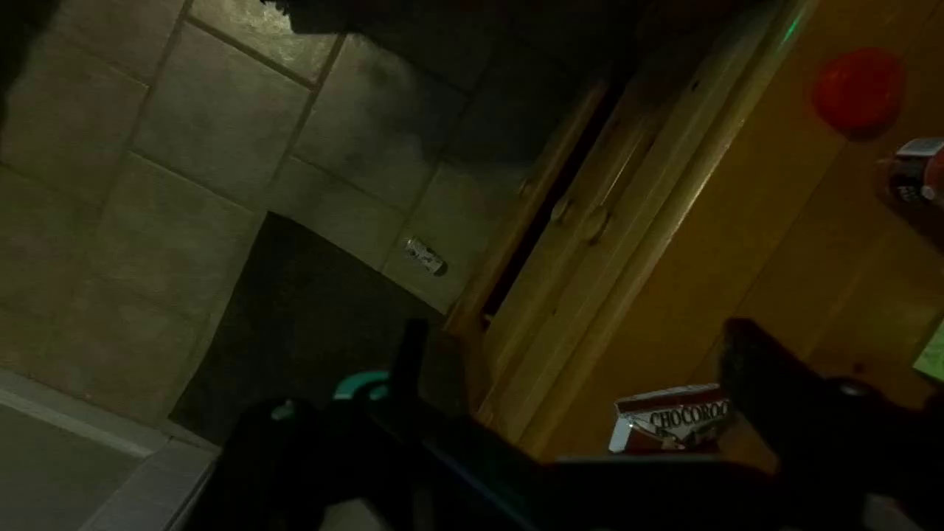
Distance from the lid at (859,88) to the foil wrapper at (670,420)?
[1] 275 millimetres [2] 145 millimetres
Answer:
[1] 275 millimetres
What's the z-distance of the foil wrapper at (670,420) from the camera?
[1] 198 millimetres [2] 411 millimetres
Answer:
[2] 411 millimetres
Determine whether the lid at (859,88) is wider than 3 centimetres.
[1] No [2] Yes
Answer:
[2] Yes
